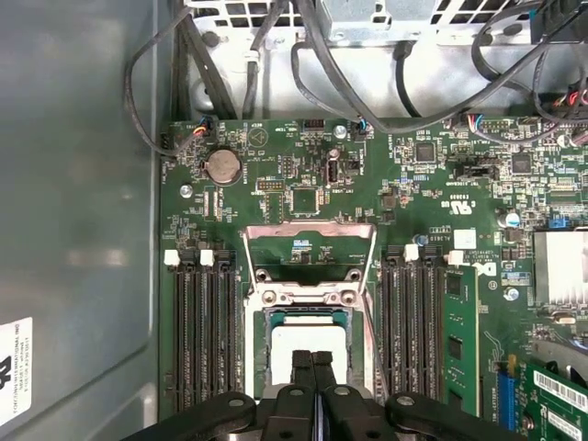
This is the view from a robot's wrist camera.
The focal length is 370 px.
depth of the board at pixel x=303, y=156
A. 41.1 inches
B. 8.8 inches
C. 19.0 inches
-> B. 8.8 inches
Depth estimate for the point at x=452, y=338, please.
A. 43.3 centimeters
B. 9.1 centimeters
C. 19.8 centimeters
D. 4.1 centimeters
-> C. 19.8 centimeters
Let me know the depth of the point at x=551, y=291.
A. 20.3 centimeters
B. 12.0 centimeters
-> A. 20.3 centimeters
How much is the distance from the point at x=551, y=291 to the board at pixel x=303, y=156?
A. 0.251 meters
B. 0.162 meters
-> B. 0.162 meters
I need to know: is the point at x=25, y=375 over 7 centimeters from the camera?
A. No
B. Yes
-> B. Yes
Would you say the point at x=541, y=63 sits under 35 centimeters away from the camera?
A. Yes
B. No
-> A. Yes
